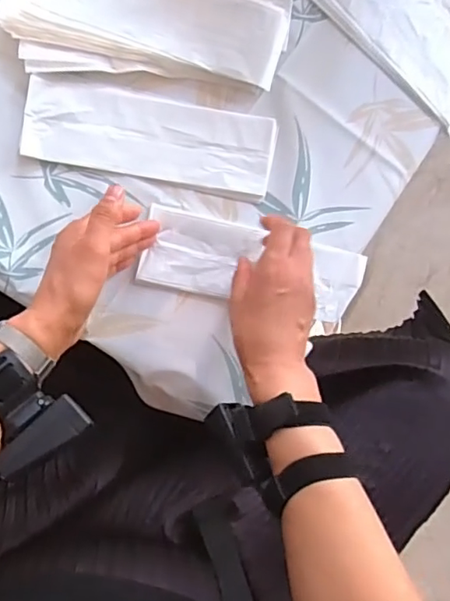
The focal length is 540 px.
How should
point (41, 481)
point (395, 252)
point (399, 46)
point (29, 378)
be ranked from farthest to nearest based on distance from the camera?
point (395, 252)
point (399, 46)
point (41, 481)
point (29, 378)

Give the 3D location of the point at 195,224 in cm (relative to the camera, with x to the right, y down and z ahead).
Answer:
(-3.1, -8.0, 56.7)

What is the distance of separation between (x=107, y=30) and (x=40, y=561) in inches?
18.77

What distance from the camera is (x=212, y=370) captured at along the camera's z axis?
1.879 feet

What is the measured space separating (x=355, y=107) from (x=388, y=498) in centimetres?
40.6

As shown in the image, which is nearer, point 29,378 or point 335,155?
point 29,378

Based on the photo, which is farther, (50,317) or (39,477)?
(39,477)

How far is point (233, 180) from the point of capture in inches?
22.50

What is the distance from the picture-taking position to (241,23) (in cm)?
54.9

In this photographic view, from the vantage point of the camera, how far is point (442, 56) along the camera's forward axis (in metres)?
0.593

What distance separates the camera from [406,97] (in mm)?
593

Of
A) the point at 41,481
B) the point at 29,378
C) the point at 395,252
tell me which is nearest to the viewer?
the point at 29,378

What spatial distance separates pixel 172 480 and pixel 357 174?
41.3 centimetres

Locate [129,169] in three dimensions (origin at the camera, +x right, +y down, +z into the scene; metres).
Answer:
(-0.099, -0.136, 0.557)

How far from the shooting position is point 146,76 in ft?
1.812

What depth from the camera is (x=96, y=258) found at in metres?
0.432

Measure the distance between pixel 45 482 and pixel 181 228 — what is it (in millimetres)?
285

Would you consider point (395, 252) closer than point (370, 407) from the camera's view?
No

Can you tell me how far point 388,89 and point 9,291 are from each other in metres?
0.459

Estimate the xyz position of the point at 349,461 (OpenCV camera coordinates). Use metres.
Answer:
(0.125, 0.160, 0.553)

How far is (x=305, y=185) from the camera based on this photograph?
58.1 cm

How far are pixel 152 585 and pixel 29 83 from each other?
466 mm

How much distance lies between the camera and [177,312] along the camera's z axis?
571 mm
